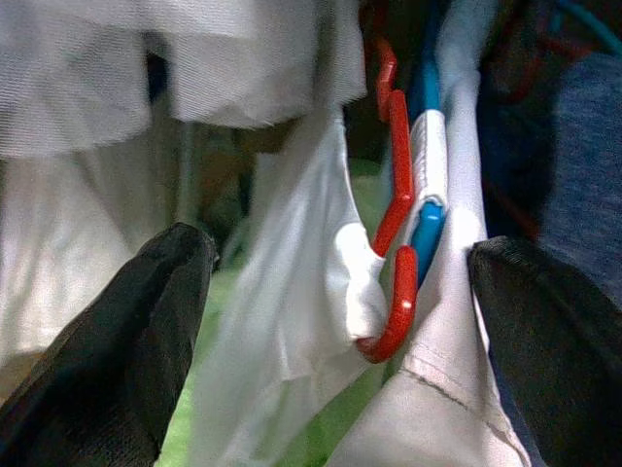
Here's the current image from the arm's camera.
The z-distance from the camera to the spot at (357,357) is 12 centimeters.
Measured from the camera, the farther of the spot at (453,297) and the spot at (217,77) is the spot at (217,77).
Out of the spot at (169,272) and the spot at (407,371), closest to the camera is the spot at (169,272).
